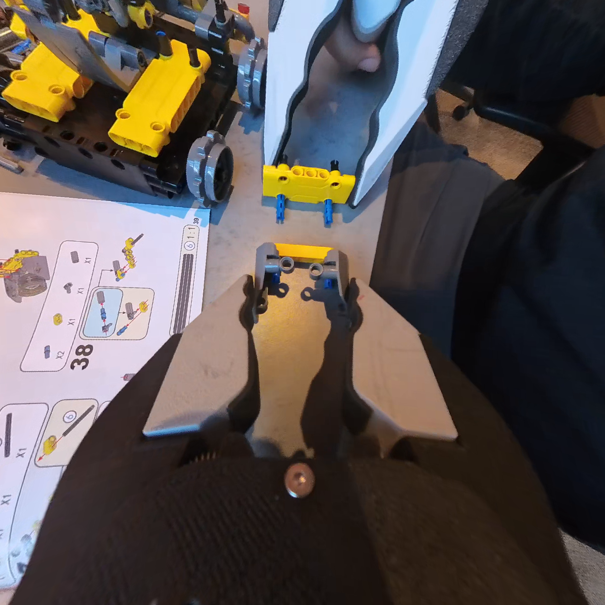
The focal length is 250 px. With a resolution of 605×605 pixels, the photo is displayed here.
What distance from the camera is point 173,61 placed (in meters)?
0.14

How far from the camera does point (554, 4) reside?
215 millimetres

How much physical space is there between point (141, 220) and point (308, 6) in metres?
0.14

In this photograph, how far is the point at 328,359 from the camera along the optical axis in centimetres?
15.0

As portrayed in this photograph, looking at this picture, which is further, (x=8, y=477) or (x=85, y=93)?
(x=85, y=93)

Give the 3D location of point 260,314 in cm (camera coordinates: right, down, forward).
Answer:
(-2.5, 0.7, 15.1)

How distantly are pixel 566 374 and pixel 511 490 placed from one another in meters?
0.18

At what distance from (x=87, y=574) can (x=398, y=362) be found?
79 mm

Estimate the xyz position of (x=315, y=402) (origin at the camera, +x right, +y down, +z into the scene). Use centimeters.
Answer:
(0.7, 5.6, 14.3)

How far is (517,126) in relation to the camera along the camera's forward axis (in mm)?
305

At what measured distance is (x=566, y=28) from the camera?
22.5 cm

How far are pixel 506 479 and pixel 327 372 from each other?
99 mm

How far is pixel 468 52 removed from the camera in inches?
10.07

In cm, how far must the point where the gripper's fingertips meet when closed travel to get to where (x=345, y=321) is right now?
3.9

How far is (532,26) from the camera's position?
229 mm

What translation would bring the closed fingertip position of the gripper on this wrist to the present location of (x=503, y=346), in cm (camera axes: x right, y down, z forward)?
(16.5, 5.1, 5.6)

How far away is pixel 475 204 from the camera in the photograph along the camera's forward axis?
0.956ft

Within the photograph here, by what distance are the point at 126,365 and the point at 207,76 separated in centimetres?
17.9

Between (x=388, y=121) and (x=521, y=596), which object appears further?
(x=388, y=121)

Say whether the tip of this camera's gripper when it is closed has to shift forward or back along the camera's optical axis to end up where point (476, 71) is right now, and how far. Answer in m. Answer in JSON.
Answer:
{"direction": "forward", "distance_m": 0.121}

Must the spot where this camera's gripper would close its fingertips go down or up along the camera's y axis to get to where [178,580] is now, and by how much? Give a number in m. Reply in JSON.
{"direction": "down", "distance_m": 0.057}

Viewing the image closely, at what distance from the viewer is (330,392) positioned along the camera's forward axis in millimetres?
146

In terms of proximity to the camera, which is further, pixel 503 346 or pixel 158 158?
pixel 503 346

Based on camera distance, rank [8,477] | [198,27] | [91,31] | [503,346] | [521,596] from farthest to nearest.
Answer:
[503,346] → [198,27] → [91,31] → [8,477] → [521,596]

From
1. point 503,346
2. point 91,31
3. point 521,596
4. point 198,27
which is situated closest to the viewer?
point 521,596

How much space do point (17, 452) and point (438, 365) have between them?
16.9 cm

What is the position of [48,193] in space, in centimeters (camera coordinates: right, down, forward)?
(-14.8, -6.3, 14.8)
